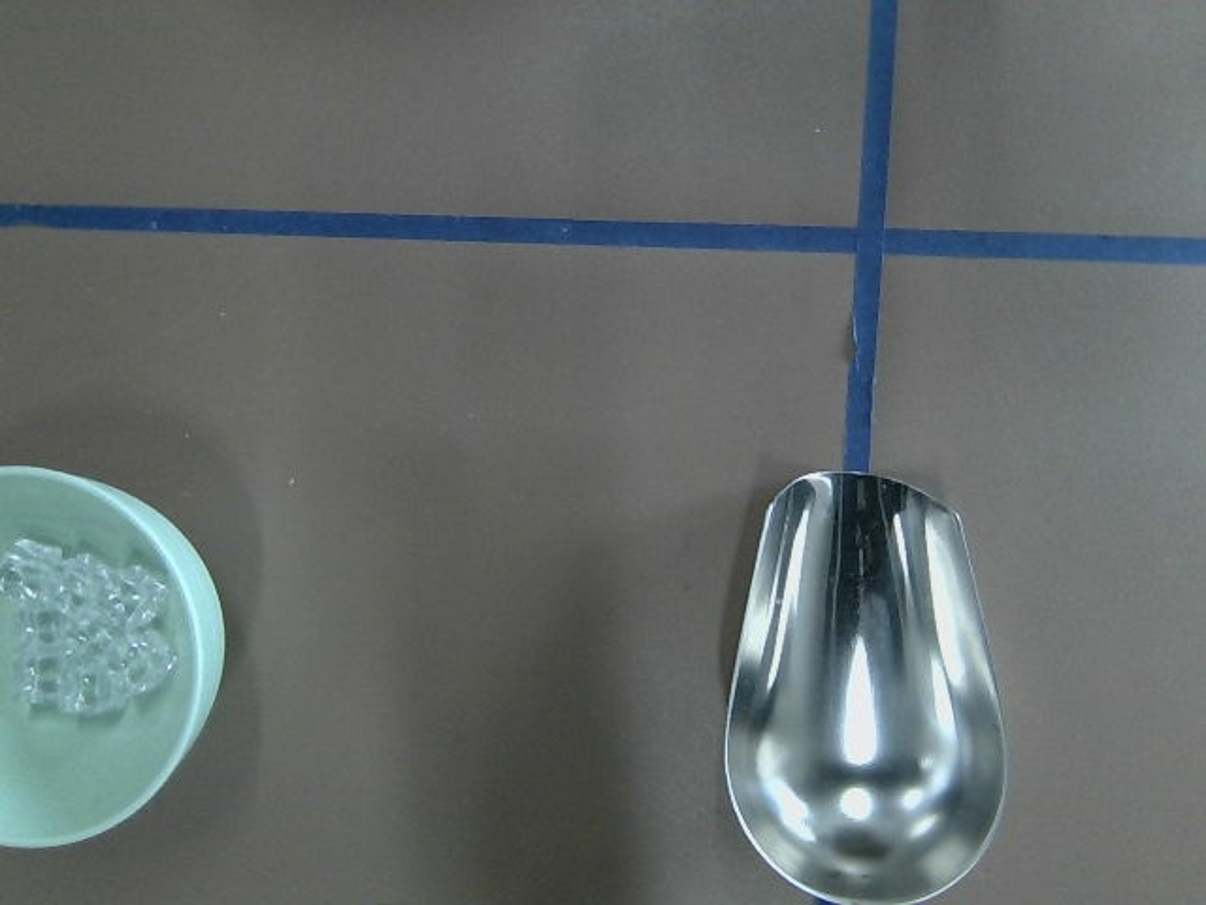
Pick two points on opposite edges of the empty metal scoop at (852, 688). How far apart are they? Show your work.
Physical span ~ 9.5 cm
Edges: (732, 688), (997, 688)
Span in pixels = 997 - 732 = 265 px
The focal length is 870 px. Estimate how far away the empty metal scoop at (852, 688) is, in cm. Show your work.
Depth = focal length * physical span / span in pixels = 870 * 9.5 / 265 = 31.2 cm
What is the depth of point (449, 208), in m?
0.35
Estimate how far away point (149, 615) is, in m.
0.35
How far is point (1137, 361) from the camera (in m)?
0.33
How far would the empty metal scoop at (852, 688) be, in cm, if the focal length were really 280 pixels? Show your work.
Depth = focal length * physical span / span in pixels = 280 * 9.5 / 265 = 10.0 cm
